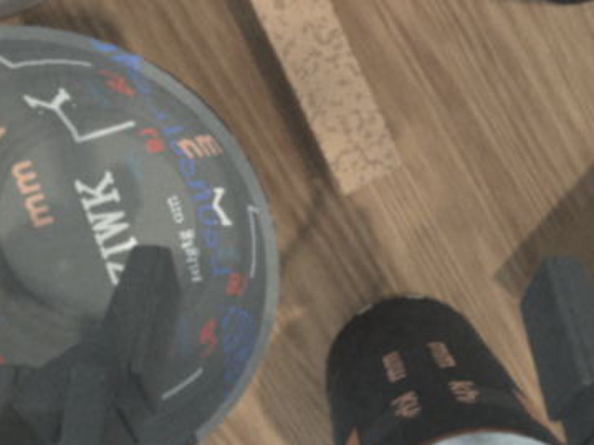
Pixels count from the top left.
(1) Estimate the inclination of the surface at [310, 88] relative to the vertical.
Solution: 90°.
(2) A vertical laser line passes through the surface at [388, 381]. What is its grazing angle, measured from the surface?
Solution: 0°.
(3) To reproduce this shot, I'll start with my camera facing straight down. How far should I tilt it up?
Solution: 14°.
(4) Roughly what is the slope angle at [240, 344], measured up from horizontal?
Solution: 79°.
